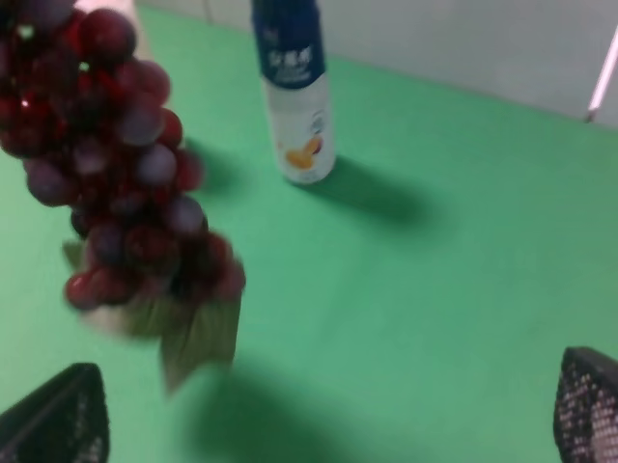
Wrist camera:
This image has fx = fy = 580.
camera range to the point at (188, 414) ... 365 millimetres.
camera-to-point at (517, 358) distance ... 377 millimetres.
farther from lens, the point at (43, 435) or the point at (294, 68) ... The point at (294, 68).
